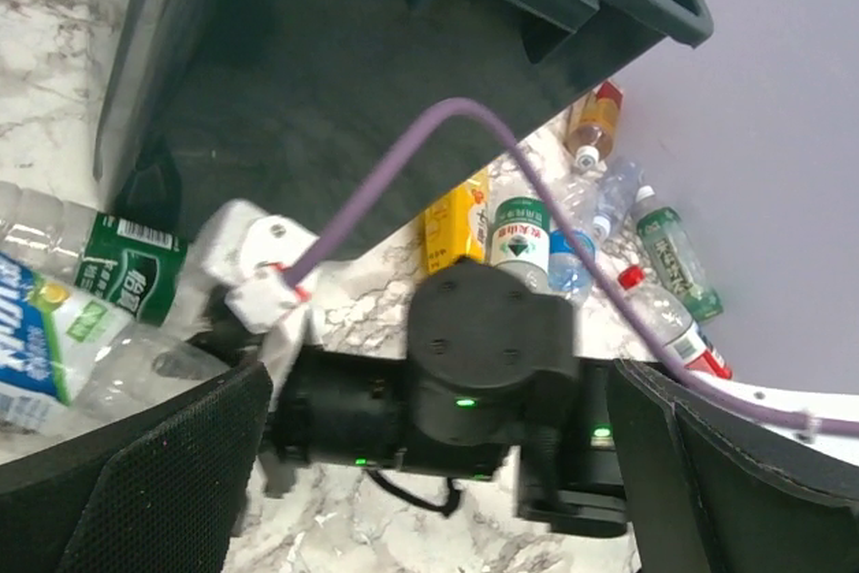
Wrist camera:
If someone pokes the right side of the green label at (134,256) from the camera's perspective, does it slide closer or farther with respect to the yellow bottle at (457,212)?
farther
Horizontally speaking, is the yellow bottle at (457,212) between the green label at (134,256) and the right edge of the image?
yes
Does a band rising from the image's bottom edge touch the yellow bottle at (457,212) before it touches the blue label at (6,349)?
no
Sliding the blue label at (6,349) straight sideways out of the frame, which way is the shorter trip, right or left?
left
